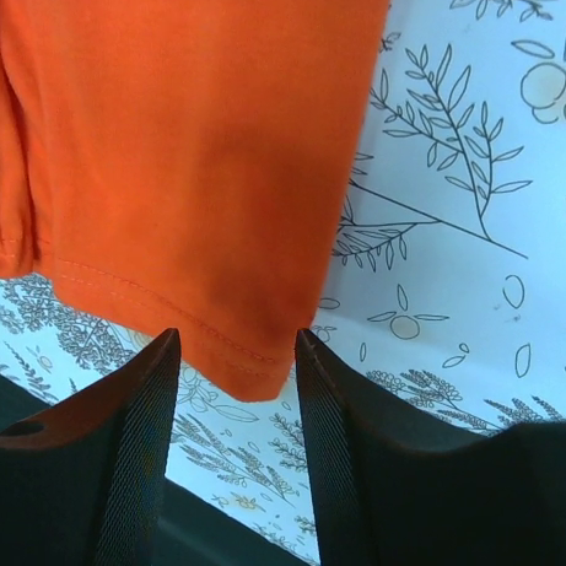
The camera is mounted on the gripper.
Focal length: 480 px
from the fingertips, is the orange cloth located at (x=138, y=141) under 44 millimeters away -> No.
